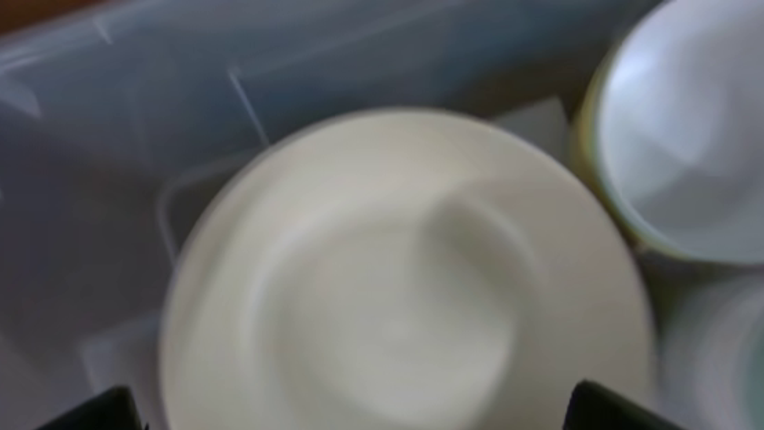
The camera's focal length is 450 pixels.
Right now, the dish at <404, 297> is 6 inches from the gripper tips.
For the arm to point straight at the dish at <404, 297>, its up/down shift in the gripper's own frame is 2 inches down.
